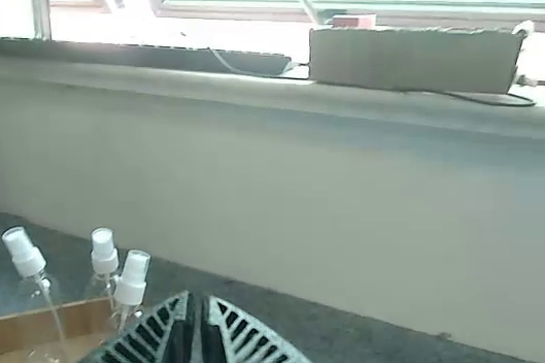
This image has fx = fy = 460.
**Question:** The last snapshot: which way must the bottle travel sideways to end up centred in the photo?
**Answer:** right

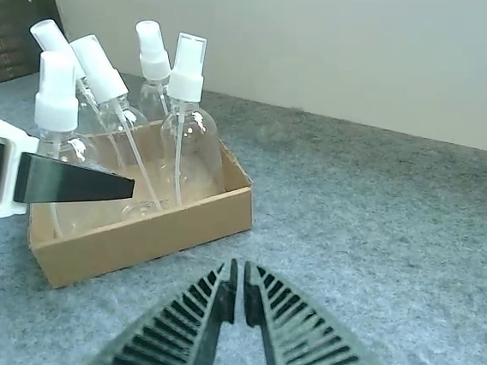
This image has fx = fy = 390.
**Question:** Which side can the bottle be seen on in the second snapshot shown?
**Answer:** left

